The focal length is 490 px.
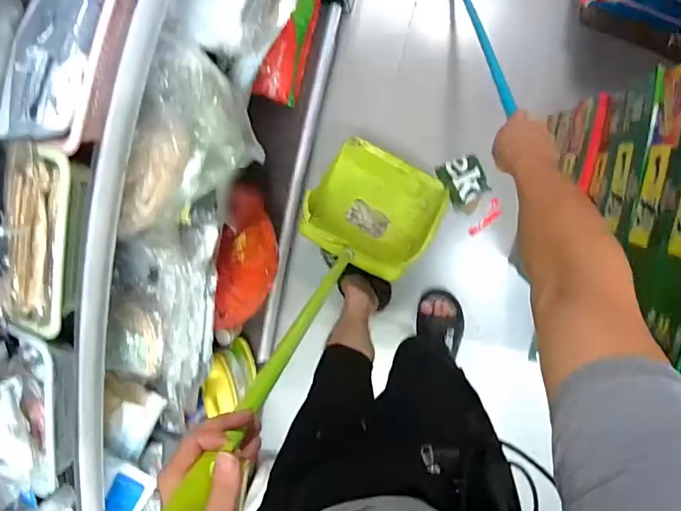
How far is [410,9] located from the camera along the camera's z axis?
3.801ft

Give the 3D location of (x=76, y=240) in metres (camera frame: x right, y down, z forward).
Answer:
(-0.274, -0.015, 0.452)

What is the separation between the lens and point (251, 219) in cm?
94.9

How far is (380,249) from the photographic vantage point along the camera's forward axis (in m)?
1.09

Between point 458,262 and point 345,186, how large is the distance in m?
0.38

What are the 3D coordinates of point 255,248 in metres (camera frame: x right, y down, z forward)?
(-0.170, -0.013, 0.967)

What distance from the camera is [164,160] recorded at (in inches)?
23.32

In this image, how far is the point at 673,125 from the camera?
524mm

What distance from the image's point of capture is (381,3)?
1.18m

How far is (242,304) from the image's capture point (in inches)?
40.50

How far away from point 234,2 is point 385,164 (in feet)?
1.92

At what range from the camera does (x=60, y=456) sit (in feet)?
1.51

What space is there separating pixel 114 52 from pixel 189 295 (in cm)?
42.8

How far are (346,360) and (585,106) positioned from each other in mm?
701

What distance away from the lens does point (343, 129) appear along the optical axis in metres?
1.23

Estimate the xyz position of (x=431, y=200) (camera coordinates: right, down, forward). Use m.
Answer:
(0.210, -0.128, 1.109)
